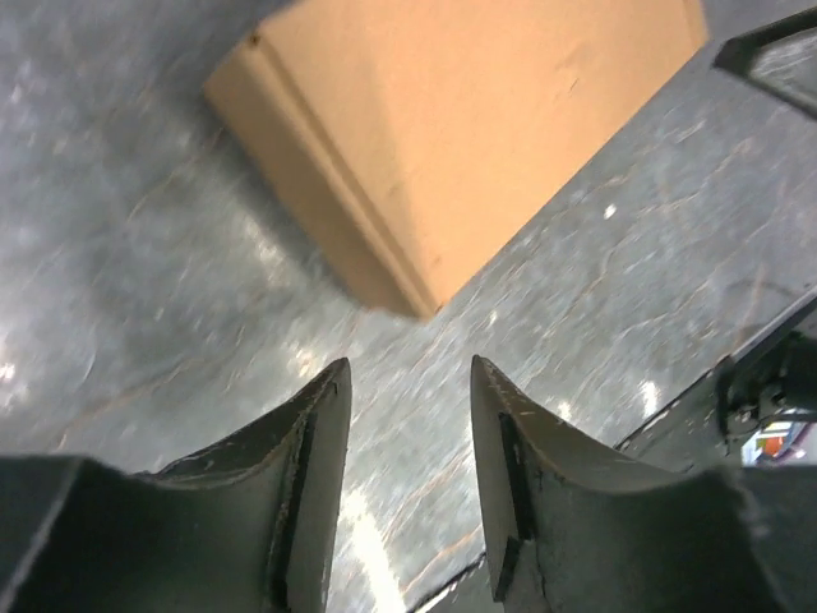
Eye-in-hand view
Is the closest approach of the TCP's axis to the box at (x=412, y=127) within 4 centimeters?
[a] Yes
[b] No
b
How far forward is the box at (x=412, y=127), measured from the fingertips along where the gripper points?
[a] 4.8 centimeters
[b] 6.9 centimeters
a
